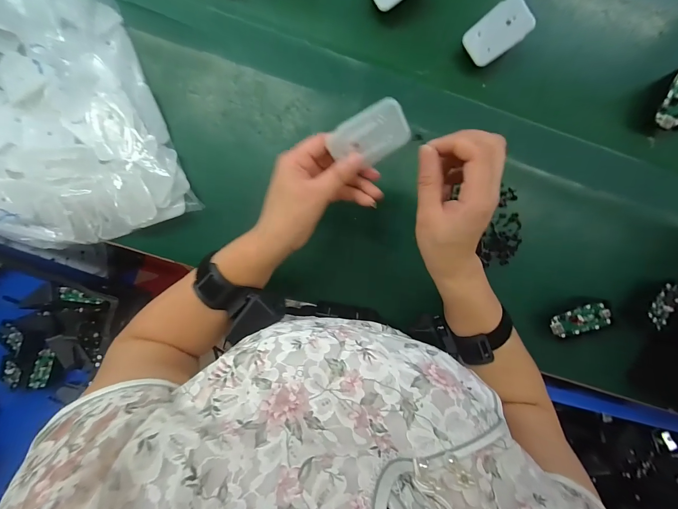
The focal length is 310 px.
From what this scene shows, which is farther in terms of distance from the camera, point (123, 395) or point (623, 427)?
point (623, 427)

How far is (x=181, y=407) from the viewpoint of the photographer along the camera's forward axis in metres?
0.200

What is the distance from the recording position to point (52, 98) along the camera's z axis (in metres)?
0.330

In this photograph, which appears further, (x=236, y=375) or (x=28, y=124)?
(x=28, y=124)

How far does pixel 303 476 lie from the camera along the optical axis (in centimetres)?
15.6

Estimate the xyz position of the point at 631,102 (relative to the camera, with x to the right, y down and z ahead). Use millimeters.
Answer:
(379, -197, 391)

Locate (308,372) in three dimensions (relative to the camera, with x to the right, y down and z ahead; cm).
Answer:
(-2.1, 8.0, 20.9)

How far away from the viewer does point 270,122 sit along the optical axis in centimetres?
37.3

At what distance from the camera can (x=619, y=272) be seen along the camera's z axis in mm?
411

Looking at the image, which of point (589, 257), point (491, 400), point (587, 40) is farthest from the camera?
point (589, 257)

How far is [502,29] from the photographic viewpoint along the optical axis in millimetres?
339

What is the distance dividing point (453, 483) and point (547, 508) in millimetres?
63

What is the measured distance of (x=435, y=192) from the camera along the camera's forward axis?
0.252m

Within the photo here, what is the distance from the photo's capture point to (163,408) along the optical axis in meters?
0.192

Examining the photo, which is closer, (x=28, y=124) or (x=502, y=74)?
(x=28, y=124)

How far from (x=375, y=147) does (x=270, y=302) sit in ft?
0.566

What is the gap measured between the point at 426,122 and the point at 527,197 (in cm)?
16.7

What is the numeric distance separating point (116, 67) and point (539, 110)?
0.532 meters

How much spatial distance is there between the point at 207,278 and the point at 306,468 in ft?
0.621

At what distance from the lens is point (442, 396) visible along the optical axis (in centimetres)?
21.3

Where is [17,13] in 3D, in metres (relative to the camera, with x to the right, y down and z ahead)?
(-0.306, -0.229, 0.300)

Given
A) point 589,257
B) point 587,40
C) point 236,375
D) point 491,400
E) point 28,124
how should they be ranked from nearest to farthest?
point 236,375
point 491,400
point 28,124
point 587,40
point 589,257

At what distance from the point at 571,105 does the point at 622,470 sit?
24.22 inches
